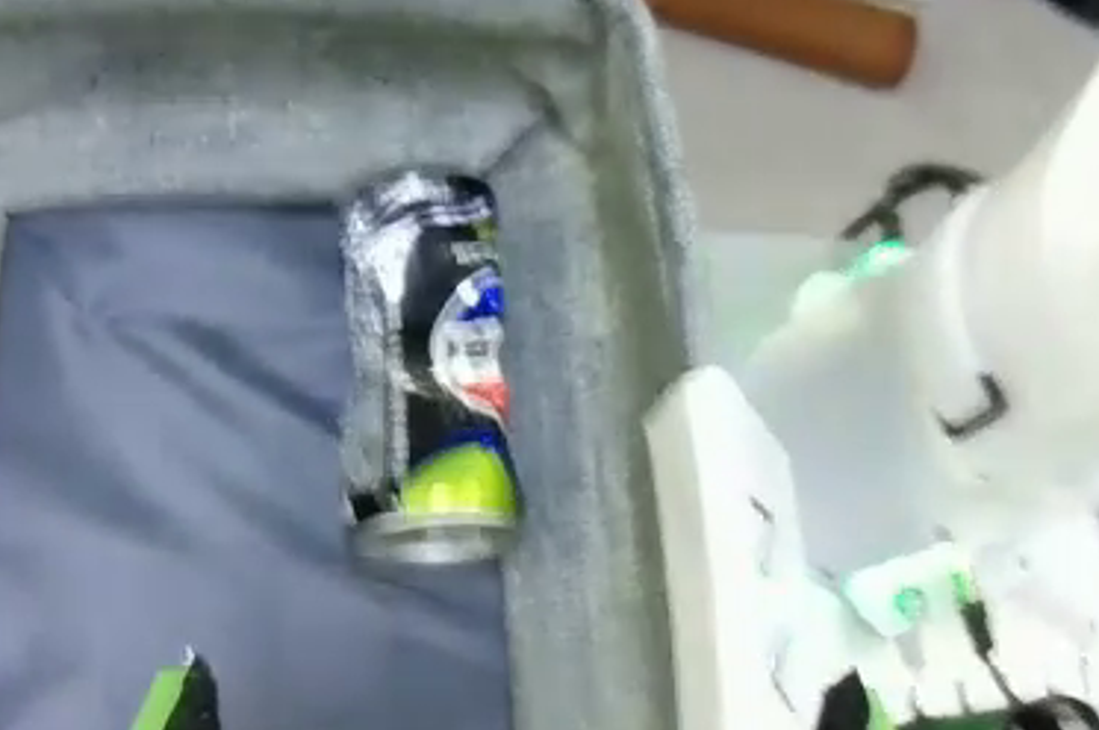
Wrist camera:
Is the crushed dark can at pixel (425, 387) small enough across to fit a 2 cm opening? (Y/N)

N

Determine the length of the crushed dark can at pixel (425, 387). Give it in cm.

11.7

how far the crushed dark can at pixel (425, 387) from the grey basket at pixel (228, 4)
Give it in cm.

12.5

